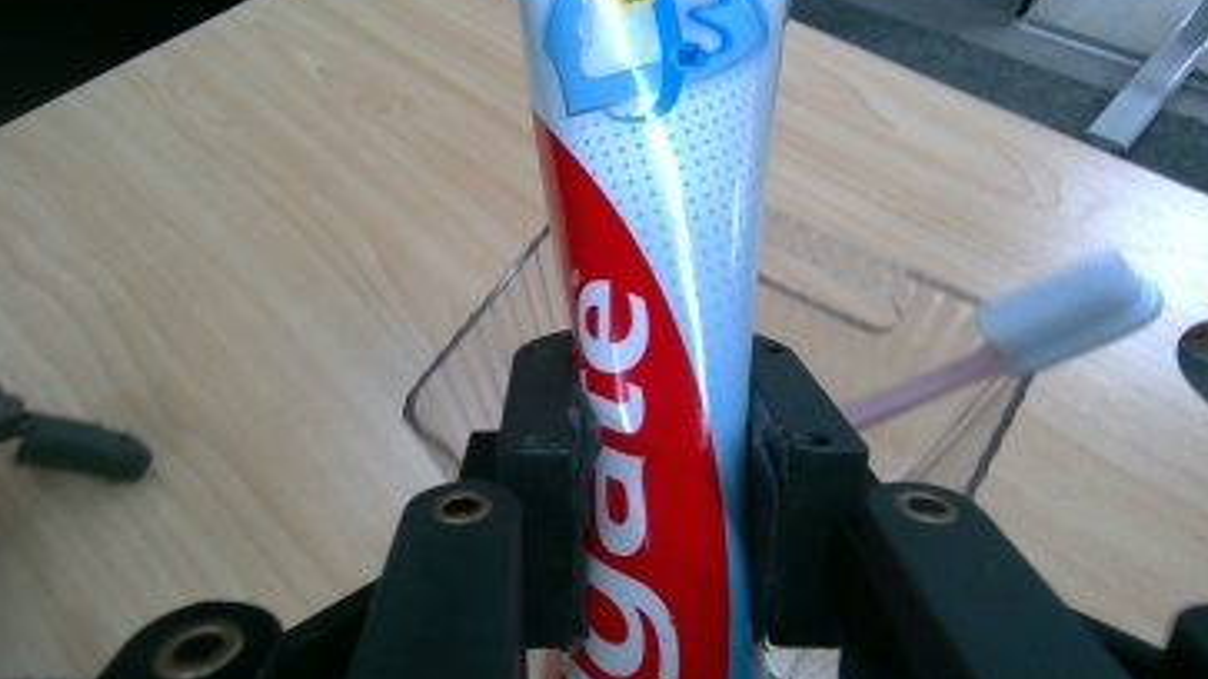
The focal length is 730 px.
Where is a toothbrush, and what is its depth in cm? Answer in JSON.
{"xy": [1046, 327], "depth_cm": 13.6}
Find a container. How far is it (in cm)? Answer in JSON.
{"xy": [480, 341], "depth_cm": 29.5}
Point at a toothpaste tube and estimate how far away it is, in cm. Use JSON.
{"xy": [653, 284], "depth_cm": 7.8}
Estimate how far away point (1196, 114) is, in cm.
119.0
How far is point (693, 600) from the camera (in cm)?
8.0
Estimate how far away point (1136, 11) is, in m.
1.35
